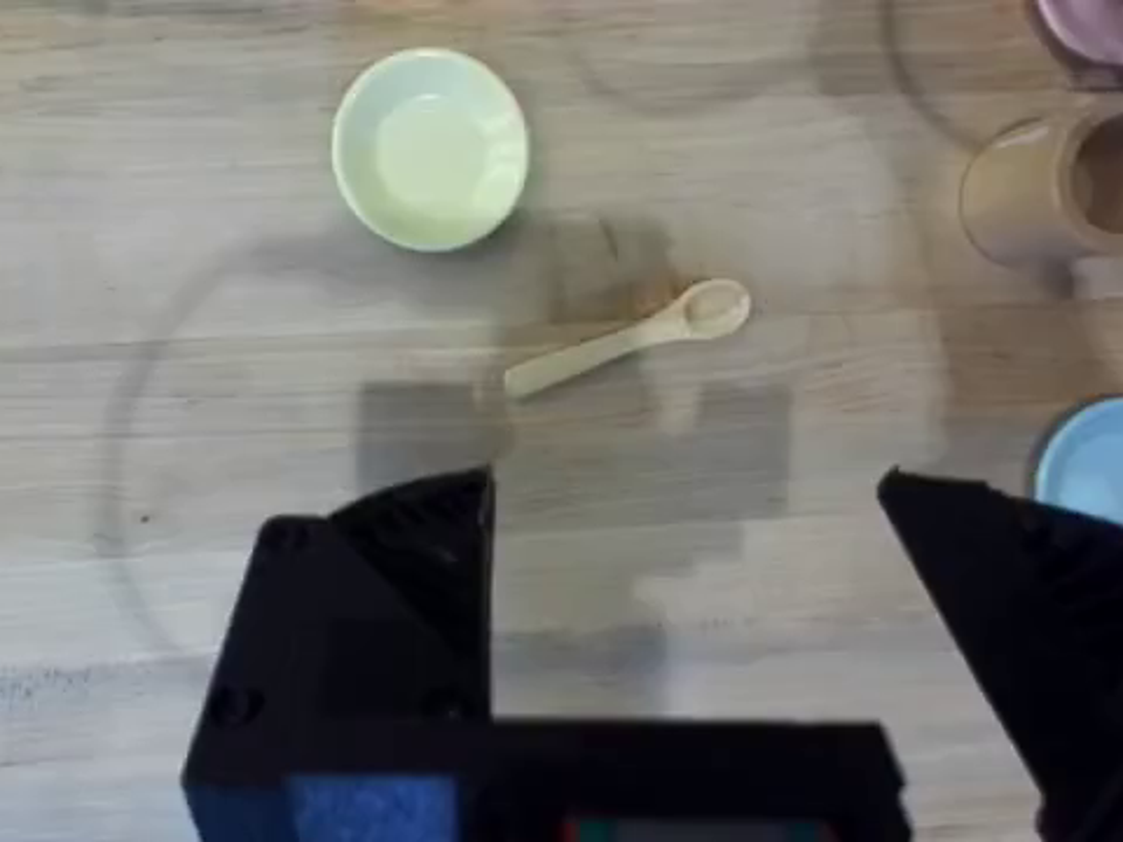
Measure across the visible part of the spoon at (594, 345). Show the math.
Physical size ≈ 11.0 cm
Edge pixels: (507, 372), (750, 297)
Size in the image = √((750 − 507)² + (372 − 297)²) = 254 px
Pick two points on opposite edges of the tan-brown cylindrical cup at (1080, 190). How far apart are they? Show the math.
Physical size ≈ 5.4 cm
Edge pixels: (1071, 111), (1088, 255)
Size in the image = √((1088 − 1071)² + (255 − 111)²) = 145 px
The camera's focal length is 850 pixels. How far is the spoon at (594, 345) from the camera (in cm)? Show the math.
Distance = focal length × physical size / size in the image = 850 × 11.0 / 254 = 36.8 cm
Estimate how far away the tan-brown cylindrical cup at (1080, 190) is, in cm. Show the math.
Distance = focal length × physical size / size in the image = 850 × 5.4 / 145 = 31.7 cm
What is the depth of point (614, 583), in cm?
38.4
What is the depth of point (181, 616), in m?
0.37
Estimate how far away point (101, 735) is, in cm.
37.6
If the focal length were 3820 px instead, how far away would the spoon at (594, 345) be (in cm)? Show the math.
Distance = focal length × physical size / size in the image = 3820 × 11.0 / 254 = 165.4 cm
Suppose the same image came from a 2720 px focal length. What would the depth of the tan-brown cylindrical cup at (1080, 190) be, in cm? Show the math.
Distance = focal length × physical size / size in the image = 2720 × 5.4 / 145 = 101.3 cm
